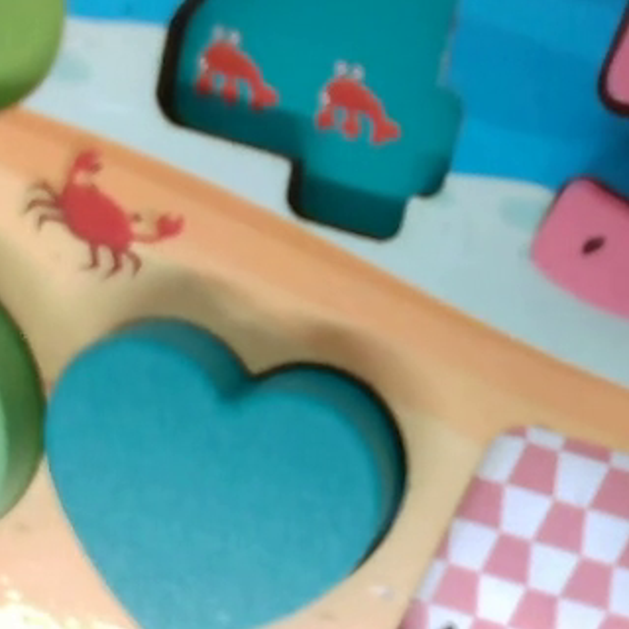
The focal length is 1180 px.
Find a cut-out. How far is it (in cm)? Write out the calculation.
Location: (227, 492)
Endpoints: (156, 320), (300, 609)
Apparent size = sqrt((300 - 156)^2 + (609 - 320)^2) = 323 px
Actual size ≈ 3.3 cm
Depth = focal length * actual size / apparent size = 1180 * 3.3 / 323 = 12.1 cm
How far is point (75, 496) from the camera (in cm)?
12.6
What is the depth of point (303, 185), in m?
0.118
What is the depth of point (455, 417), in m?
0.122
